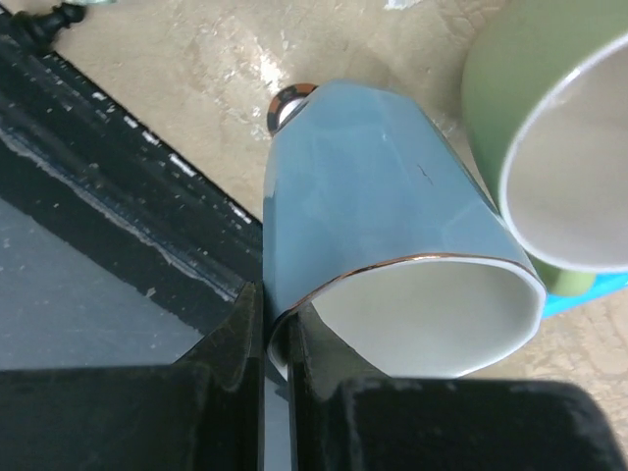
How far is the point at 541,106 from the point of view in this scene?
0.11 metres

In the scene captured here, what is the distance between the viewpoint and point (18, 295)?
0.32 m

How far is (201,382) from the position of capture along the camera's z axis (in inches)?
1.31

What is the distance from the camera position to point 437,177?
5.03 inches

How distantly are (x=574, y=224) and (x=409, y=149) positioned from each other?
70 mm

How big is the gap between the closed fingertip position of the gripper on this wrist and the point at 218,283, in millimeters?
163

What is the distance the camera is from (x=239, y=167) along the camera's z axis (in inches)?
9.78

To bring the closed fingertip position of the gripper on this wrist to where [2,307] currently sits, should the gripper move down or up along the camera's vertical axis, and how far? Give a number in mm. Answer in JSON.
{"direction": "down", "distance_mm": 31}

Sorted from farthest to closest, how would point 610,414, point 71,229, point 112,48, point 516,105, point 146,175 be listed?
point 610,414 > point 71,229 > point 146,175 > point 112,48 > point 516,105

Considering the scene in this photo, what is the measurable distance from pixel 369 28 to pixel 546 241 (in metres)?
0.12

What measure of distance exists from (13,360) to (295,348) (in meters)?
0.41

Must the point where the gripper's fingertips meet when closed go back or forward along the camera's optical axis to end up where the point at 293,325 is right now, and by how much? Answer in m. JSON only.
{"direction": "back", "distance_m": 0.044}

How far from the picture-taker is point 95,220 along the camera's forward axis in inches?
10.59

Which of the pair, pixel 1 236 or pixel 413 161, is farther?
pixel 1 236

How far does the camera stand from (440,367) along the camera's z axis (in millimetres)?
153

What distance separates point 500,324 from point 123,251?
239 mm

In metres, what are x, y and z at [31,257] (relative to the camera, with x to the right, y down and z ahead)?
(-0.205, 0.016, 0.292)

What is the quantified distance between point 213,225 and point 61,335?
19.3 centimetres

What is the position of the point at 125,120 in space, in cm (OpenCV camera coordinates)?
(-10.5, -6.4, 23.0)

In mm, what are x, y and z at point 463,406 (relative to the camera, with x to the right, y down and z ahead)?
(11, 13, 33)

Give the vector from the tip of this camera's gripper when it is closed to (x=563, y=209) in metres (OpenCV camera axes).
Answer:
(0.104, -0.038, 0.014)

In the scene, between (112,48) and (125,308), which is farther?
(125,308)

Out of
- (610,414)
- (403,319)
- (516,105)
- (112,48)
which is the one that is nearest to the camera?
(516,105)

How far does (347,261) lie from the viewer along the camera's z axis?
0.10 metres

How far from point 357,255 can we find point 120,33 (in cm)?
18.0

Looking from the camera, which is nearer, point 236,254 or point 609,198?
point 609,198

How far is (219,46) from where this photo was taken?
20.7cm
